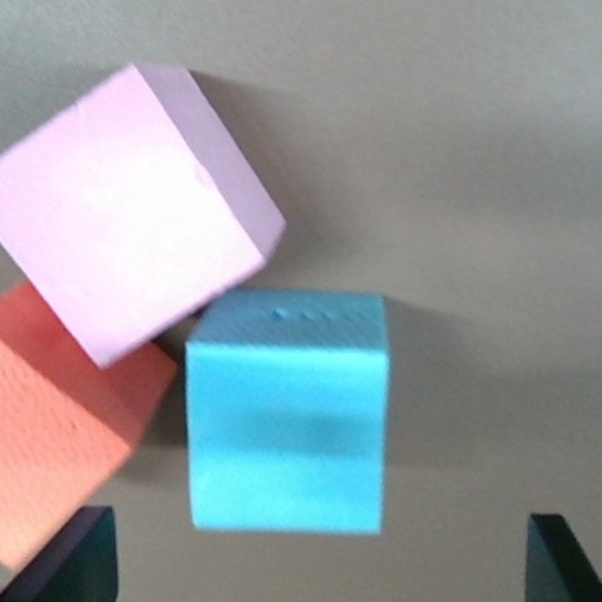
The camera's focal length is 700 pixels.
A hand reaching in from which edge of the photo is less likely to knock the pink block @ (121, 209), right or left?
right

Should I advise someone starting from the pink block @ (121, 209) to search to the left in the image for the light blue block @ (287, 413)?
no

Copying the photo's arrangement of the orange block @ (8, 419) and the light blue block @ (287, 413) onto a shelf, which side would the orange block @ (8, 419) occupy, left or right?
left

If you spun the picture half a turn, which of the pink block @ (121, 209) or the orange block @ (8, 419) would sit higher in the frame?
the orange block

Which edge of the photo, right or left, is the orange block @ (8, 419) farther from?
right

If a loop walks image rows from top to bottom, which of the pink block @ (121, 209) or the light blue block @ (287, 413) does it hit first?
the pink block

